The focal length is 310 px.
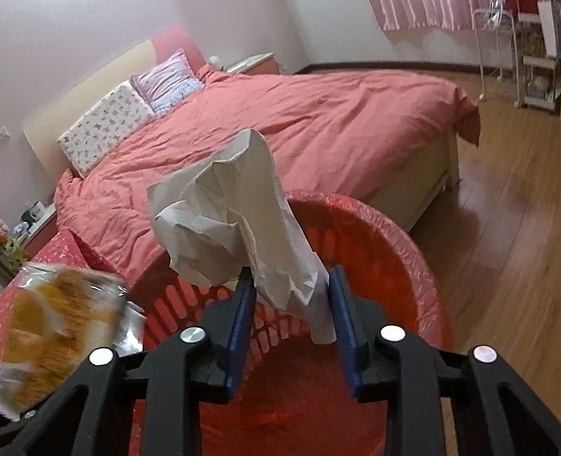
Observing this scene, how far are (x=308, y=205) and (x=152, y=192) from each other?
0.450ft

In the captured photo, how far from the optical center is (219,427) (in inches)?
11.65

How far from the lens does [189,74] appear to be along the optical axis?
1960mm

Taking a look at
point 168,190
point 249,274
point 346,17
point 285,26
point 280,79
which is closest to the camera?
point 249,274

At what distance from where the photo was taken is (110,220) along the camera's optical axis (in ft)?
3.18

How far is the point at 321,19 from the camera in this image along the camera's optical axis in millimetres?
2301

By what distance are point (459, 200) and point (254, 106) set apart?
0.93 meters

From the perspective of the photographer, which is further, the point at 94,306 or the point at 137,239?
the point at 137,239

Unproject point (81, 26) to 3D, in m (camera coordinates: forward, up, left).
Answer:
(1.508, 1.375, 1.461)

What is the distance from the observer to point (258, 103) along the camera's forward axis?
1.25 metres

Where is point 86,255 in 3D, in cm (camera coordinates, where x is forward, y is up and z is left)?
(45.3, -5.4, 33.2)

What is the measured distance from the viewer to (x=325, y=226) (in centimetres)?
25.5

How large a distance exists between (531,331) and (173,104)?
2.19m

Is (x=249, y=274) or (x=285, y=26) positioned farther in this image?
(x=285, y=26)

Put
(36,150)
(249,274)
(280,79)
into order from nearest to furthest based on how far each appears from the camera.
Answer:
(249,274)
(280,79)
(36,150)

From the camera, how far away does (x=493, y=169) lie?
1046 mm

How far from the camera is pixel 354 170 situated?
2.228 feet

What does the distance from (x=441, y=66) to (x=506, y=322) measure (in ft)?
6.41

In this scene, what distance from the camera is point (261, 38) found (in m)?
2.40

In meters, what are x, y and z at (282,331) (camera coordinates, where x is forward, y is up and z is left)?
(0.377, -0.131, -0.001)

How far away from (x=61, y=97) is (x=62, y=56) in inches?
11.90

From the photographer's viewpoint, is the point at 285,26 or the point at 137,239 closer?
the point at 137,239

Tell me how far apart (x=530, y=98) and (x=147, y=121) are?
91.97 inches
